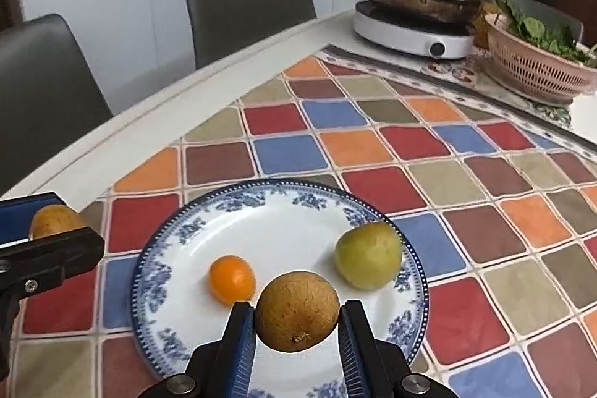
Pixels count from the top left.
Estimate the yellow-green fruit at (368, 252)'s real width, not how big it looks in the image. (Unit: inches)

Approximately 1.9 inches.

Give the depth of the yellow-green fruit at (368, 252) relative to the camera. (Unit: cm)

Approximately 25.3 centimetres.

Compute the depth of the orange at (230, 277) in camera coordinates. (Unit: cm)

Approximately 25.2 centimetres.

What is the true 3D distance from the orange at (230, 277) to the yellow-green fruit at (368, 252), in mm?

Approximately 94 millimetres.

